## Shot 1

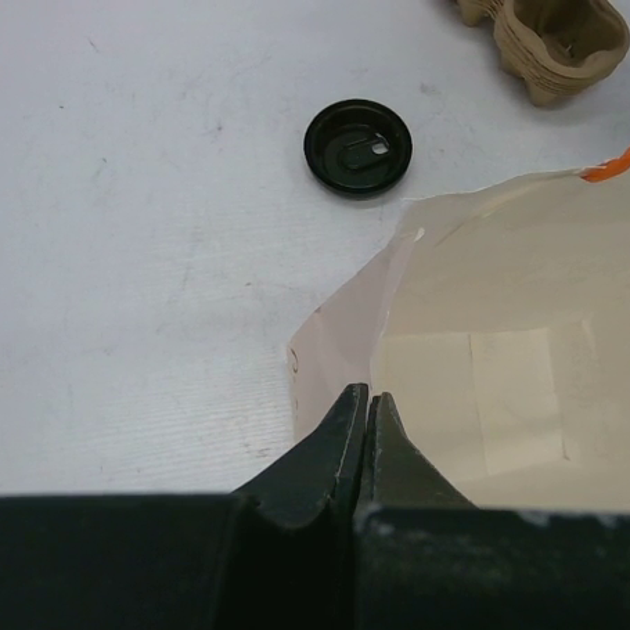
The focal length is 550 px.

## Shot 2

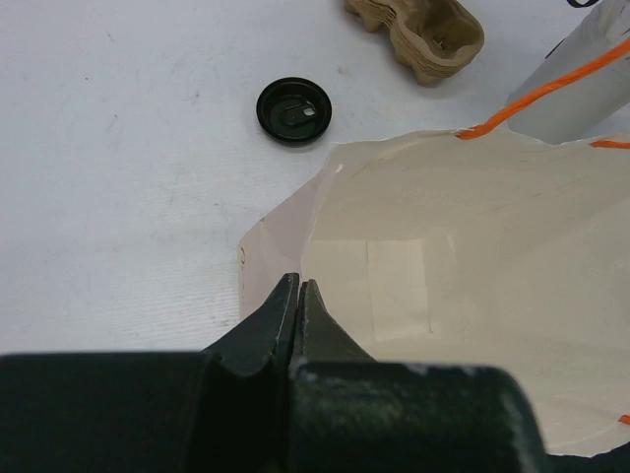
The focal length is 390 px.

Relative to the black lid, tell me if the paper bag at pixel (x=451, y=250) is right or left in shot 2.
right
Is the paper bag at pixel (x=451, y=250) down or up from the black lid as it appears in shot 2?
down
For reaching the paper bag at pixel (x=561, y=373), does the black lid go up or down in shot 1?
down
